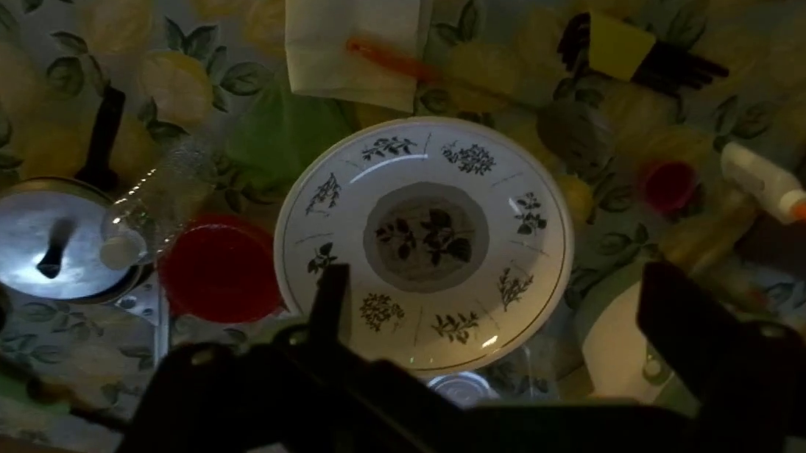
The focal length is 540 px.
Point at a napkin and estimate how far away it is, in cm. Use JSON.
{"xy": [354, 10], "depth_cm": 53.2}
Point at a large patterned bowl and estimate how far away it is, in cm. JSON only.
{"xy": [430, 316], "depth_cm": 67.5}
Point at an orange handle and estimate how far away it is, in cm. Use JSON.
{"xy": [394, 59], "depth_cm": 54.7}
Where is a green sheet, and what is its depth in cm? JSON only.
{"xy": [283, 135], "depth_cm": 59.6}
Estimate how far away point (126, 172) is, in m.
0.618
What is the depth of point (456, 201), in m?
0.619
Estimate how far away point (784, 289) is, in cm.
68.9
